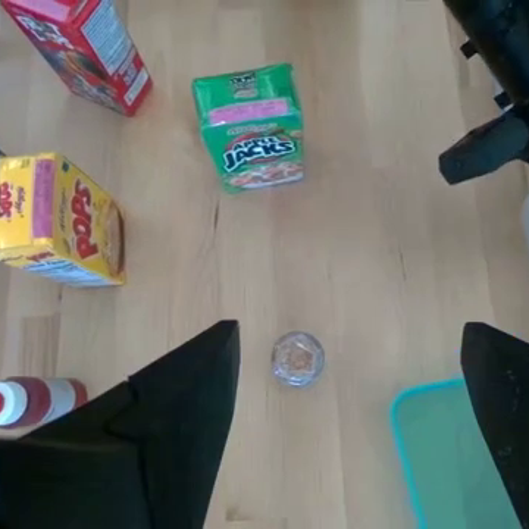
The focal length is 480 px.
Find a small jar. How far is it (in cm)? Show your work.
Position in the image: (297, 357)
Endpoints: (298, 331), (298, 387)
Size in the image = 387 − 331 = 56 px
True size ≈ 4.1 cm
Distance from the camera = focal length × true size ÷ size in the image = 480 × 4.1 ÷ 56 = 35.1 cm
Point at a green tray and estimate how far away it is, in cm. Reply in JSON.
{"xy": [432, 426], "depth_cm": 38.9}
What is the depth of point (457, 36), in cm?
48.4
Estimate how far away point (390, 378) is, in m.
0.399
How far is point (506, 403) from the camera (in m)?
0.087
